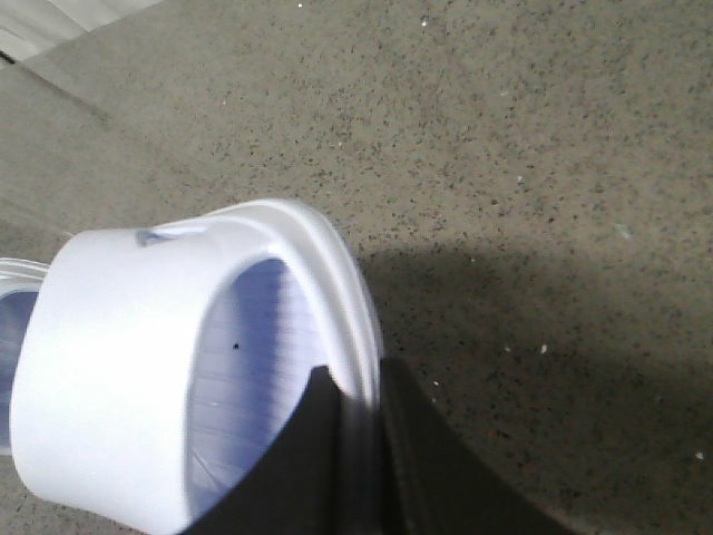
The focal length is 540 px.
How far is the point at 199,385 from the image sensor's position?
0.144 metres

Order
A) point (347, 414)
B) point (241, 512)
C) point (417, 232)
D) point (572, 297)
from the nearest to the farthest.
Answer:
point (241, 512)
point (347, 414)
point (572, 297)
point (417, 232)

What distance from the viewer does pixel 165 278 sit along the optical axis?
4.98 inches

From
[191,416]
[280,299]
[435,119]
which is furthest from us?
[435,119]

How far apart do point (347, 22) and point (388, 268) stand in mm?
216

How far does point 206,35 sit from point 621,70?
401mm

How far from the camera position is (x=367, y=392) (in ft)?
0.328

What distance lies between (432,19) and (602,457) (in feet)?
0.924

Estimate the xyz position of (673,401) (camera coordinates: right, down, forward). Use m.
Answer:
(0.114, 0.053, 0.202)

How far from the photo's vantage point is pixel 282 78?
1.409 ft

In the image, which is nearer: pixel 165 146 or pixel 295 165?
pixel 295 165

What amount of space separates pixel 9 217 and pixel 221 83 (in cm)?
32.2

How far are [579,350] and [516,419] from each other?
0.039 metres

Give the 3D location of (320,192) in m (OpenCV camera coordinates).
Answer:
(-0.026, -0.041, 0.353)

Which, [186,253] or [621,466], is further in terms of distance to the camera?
[621,466]

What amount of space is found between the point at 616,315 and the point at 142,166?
1.376ft

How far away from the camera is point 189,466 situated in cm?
11.5

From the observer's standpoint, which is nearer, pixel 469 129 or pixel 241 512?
pixel 241 512

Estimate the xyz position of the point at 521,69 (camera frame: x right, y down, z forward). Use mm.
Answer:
(89, -103, 303)

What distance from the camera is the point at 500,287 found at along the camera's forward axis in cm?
25.7

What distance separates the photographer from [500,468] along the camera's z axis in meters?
0.225

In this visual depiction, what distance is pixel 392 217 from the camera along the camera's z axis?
0.311 metres

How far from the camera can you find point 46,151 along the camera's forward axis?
25.03 inches
